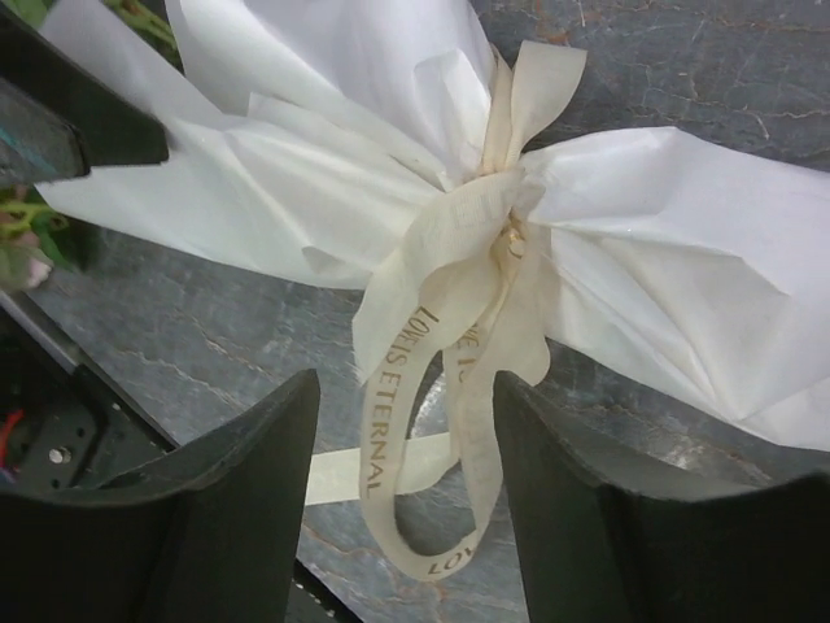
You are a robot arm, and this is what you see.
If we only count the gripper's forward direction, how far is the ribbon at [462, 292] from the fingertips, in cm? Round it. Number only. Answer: 4
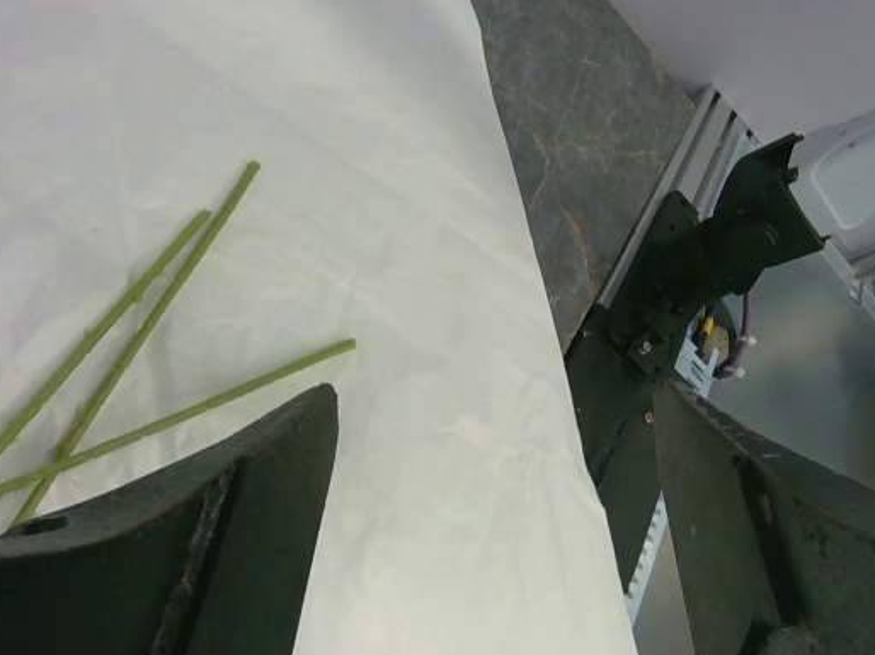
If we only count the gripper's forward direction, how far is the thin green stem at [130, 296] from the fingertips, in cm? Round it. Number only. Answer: 12
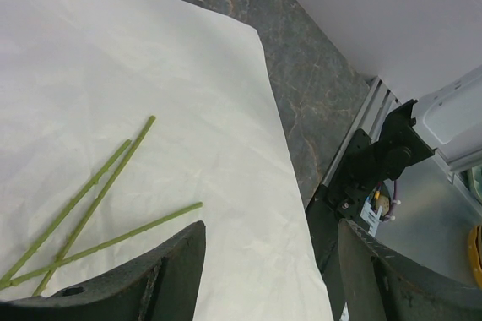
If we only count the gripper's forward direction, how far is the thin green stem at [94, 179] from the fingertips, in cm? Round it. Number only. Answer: 13
